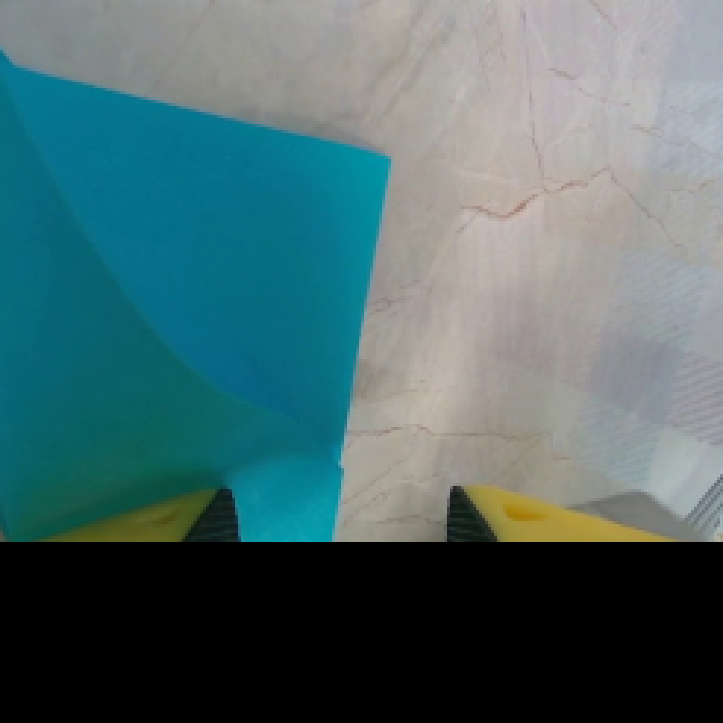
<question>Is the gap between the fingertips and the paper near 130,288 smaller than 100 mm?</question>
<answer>Yes</answer>
